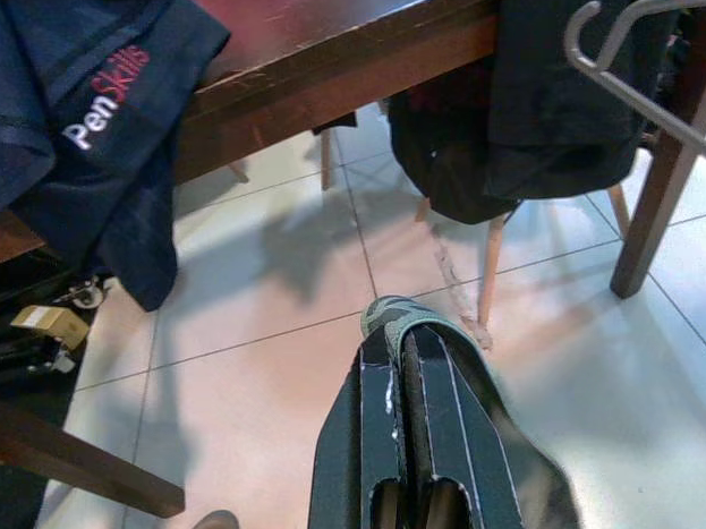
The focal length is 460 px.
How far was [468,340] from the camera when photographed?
0.105 meters

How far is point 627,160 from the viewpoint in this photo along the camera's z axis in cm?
47.2

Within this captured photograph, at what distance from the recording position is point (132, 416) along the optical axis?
98.5cm

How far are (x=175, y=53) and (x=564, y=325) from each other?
798 millimetres

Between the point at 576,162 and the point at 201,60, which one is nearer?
the point at 201,60

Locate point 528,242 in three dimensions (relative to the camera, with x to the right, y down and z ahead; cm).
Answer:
(38.4, -4.7, 99.1)

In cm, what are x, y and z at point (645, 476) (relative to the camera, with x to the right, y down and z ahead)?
(44.3, 32.1, 68.0)

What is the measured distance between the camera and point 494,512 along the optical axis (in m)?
0.062

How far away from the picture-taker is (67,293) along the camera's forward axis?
46.81 inches

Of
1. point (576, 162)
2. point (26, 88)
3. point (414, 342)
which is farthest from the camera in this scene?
point (576, 162)

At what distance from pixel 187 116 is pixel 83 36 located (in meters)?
0.079

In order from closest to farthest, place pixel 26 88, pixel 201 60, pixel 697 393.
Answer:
1. pixel 26 88
2. pixel 201 60
3. pixel 697 393

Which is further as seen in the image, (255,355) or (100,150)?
(255,355)

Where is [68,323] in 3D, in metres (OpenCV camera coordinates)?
(-0.700, 0.145, 1.129)

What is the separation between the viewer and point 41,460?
59.2cm

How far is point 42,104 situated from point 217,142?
125mm

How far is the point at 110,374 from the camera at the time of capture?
42.38 inches

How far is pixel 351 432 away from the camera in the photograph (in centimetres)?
7.5

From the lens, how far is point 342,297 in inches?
40.68

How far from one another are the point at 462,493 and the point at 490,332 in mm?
868

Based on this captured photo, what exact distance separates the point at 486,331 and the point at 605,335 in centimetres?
21.2

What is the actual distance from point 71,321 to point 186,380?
0.371m

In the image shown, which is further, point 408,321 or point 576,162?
point 576,162
